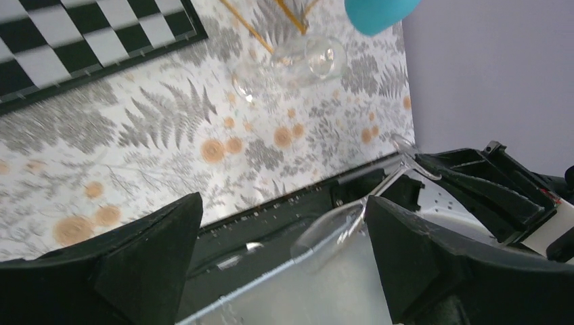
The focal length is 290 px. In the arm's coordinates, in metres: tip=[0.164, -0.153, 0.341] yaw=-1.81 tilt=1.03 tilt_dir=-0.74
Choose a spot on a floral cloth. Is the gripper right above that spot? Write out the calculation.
Floral cloth: at (150, 137)
Going straight down, the gripper lands at: (137, 174)
Error right in the image ≈ 0.017 m
Error up in the image ≈ 0.054 m
Image right, in the arm's axes = (cos(yaw), sin(yaw)) = (cos(-1.81), sin(-1.81)) = (-0.237, -0.972)
Image up, in the arm's axes = (-sin(yaw), cos(yaw)) = (0.972, -0.237)
Move = error right * image right + error up * image up = 0.017 * (-0.237, -0.972) + 0.054 * (0.972, -0.237) = (0.048, -0.029) m
Target = tip + move = (0.164, -0.153) + (0.048, -0.029) = (0.212, -0.182) m
Distance to move = sqrt(0.048^2 + (-0.029)^2) = 0.056 m
Lined up (within 0.02 m)? 0.056 >= 0.02, so no
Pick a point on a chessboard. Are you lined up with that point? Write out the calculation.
Chessboard: at (72, 40)
Going straight down, the gripper lands at: (137, 174)
Error right in the image ≈ -0.075 m
Error up in the image ≈ 0.163 m
Image right, in the arm's axes = (cos(yaw), sin(yaw)) = (cos(-1.81), sin(-1.81)) = (-0.237, -0.972)
Image up, in the arm's axes = (-sin(yaw), cos(yaw)) = (0.972, -0.237)
Move = error right * image right + error up * image up = -0.075 * (-0.237, -0.972) + 0.163 * (0.972, -0.237) = (0.176, 0.034) m
Target = tip + move = (0.164, -0.153) + (0.176, 0.034) = (0.340, -0.119) m
Distance to move = sqrt(0.176^2 + 0.034^2) = 0.179 m
Lined up (within 0.02 m)? 0.179 >= 0.02, so no
